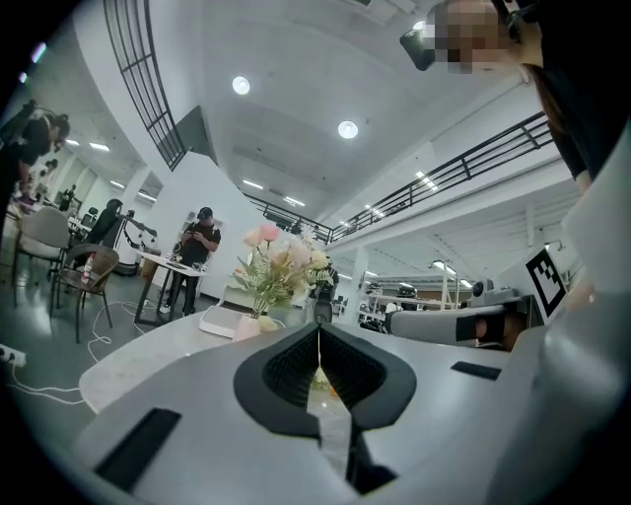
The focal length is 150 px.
camera-to-point x=407, y=299 distance (m): 2.13
nearer the camera, point x=204, y=198 or point x=286, y=145: point x=204, y=198
depth to point x=281, y=138 (m): 4.59
point x=426, y=135 distance to camera (m): 2.82
depth of point x=359, y=179 (m): 5.45
lens-to-point x=233, y=144 distance (m): 4.99
